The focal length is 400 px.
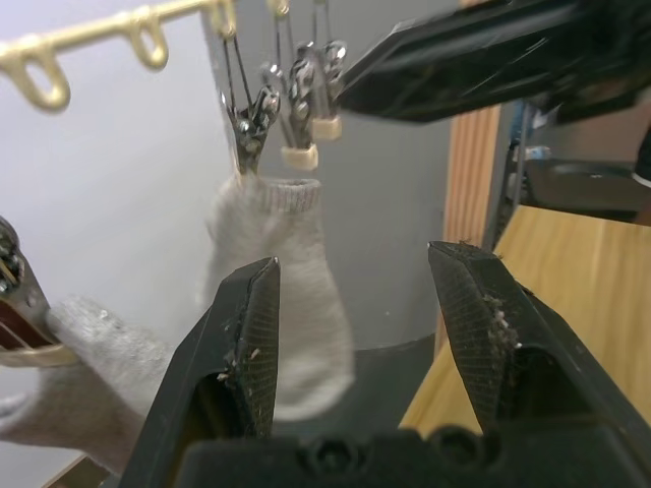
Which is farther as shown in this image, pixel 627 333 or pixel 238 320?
pixel 627 333

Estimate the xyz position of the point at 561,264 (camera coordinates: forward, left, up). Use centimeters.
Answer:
(42.2, -24.9, -2.4)

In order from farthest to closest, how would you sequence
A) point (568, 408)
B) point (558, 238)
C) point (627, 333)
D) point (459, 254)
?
point (558, 238) → point (627, 333) → point (459, 254) → point (568, 408)

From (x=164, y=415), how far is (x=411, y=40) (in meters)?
0.110

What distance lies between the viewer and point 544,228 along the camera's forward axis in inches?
19.06

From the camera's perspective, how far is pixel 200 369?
6.5 cm

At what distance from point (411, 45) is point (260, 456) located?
0.355 ft

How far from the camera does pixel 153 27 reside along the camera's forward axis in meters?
0.112

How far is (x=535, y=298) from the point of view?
7.2 centimetres

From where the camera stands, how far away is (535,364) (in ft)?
0.209

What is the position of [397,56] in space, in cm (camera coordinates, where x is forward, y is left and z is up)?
(11.5, -2.0, 5.3)

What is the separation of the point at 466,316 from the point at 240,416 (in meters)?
0.046

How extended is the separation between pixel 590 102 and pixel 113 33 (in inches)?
5.41

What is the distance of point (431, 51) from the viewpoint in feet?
0.363

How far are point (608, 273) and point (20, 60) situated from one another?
48.1 centimetres

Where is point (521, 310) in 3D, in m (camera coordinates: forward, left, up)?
(0.069, -0.034, -0.012)

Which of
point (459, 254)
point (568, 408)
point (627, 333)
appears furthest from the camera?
point (627, 333)

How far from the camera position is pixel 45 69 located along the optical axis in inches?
3.75

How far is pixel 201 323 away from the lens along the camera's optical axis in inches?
2.91

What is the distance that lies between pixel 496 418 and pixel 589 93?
98 mm

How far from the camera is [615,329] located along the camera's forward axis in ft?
1.107

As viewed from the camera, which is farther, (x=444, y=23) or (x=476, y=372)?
(x=444, y=23)
